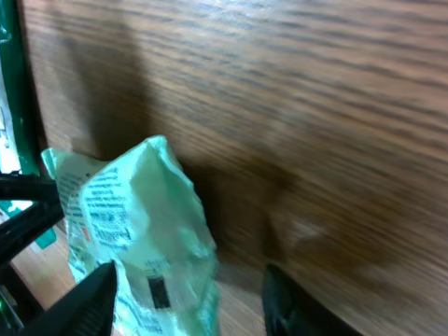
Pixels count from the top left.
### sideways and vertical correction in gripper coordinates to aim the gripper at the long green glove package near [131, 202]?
left by 1.9cm, up by 2.0cm

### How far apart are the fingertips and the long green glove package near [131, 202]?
roughly 3.0cm

